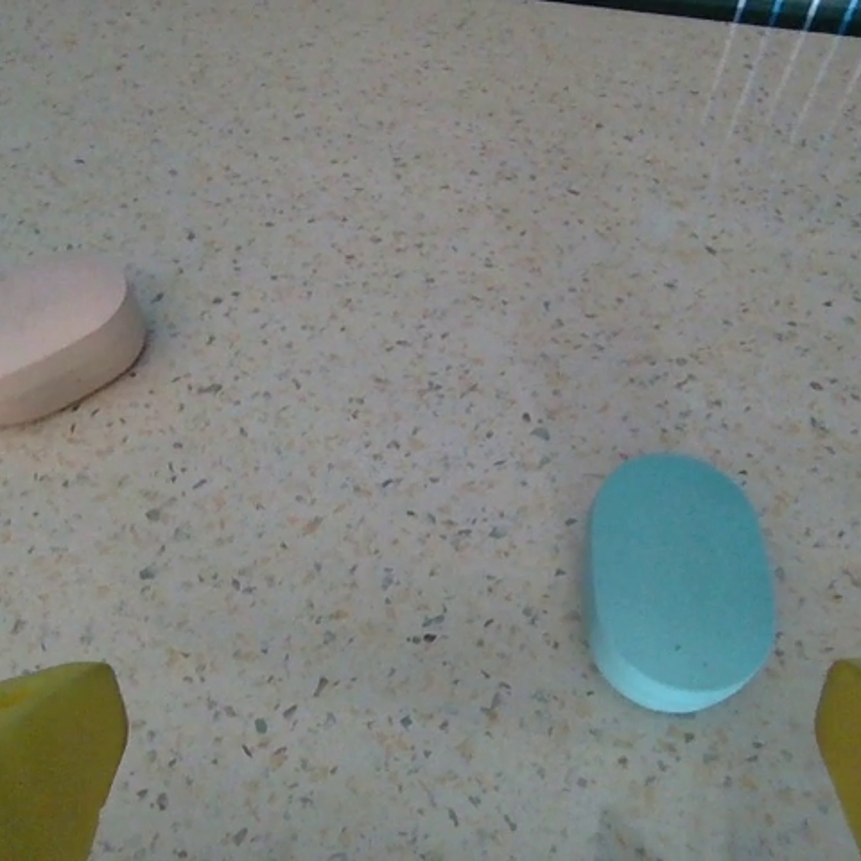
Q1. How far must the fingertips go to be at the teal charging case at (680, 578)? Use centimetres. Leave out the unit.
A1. 7.8

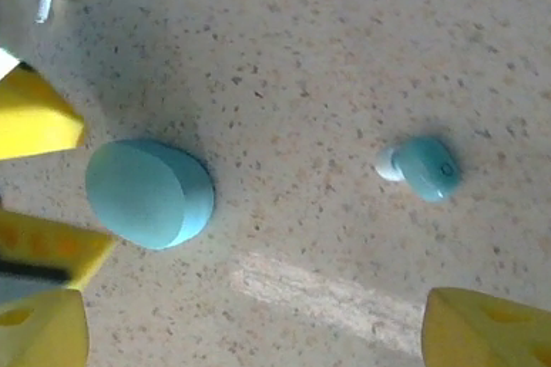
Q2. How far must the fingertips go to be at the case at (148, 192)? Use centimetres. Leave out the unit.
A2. 14.0

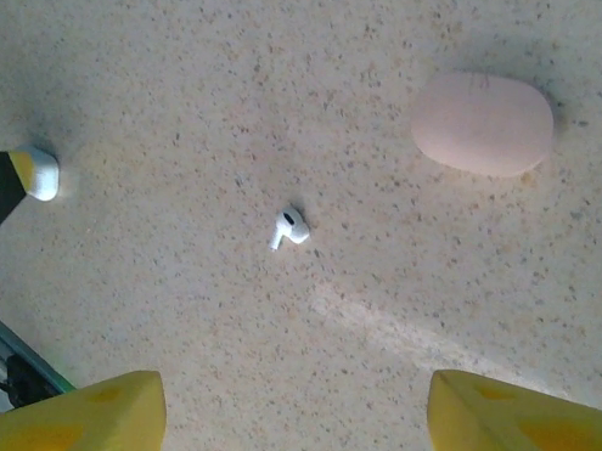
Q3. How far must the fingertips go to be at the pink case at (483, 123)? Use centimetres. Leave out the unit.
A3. 14.9

